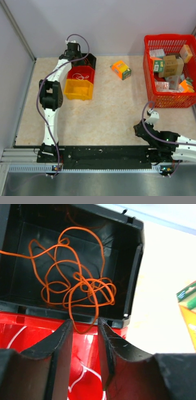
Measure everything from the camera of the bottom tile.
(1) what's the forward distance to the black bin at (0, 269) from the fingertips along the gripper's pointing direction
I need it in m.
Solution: About 0.037 m
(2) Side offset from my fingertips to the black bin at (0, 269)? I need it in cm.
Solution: Left by 8.0 cm
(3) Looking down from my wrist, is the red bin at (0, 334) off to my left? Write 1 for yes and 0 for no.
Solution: 1
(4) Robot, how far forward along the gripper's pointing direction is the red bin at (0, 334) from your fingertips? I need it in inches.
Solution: About 0.5 in
